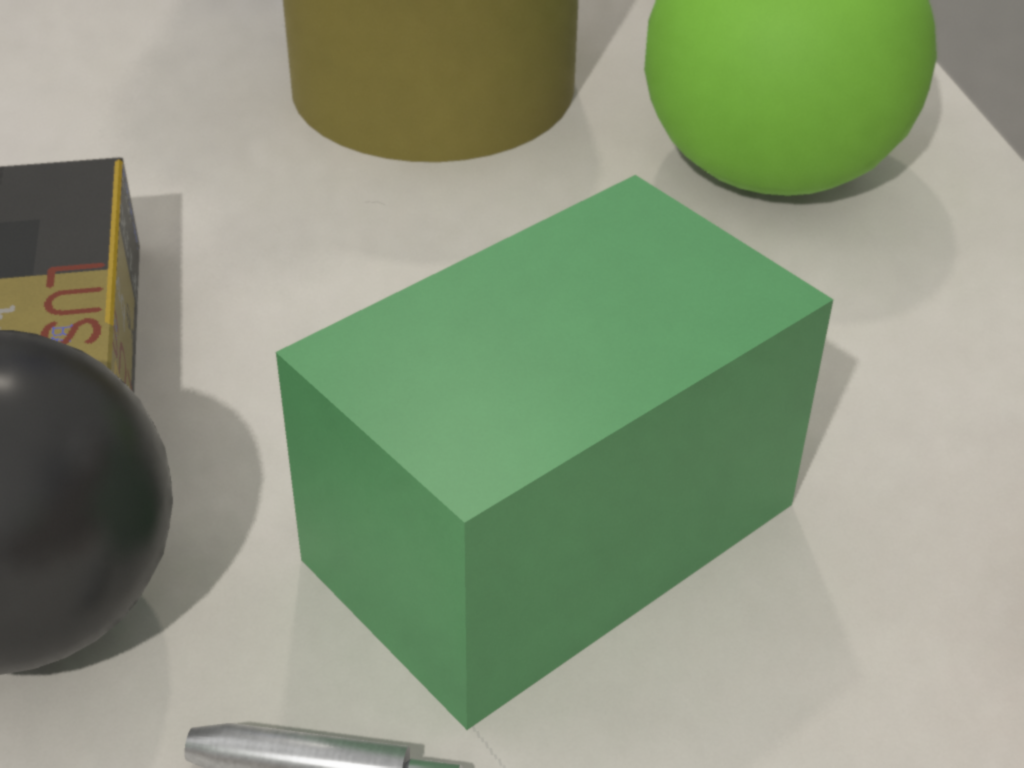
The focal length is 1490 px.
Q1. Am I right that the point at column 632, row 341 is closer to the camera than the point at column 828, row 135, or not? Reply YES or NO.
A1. YES

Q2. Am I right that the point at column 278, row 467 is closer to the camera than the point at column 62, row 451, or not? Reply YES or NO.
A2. NO

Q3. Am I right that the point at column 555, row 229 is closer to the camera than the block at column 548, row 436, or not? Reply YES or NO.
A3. NO

